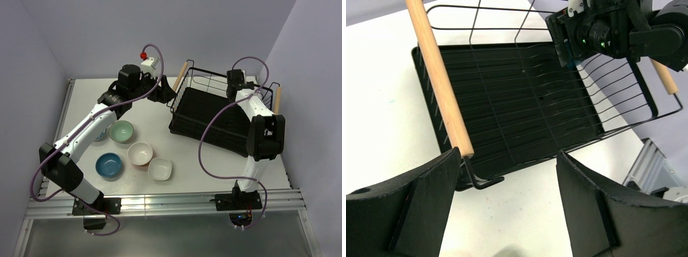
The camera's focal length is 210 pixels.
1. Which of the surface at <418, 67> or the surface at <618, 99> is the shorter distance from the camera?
The surface at <418, 67>
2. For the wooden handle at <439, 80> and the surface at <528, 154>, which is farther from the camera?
The surface at <528, 154>
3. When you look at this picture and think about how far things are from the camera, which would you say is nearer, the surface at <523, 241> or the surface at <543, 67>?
The surface at <523, 241>
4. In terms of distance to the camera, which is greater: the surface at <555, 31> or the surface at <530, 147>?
The surface at <530, 147>
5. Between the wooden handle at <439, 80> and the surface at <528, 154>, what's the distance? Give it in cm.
29.4 cm
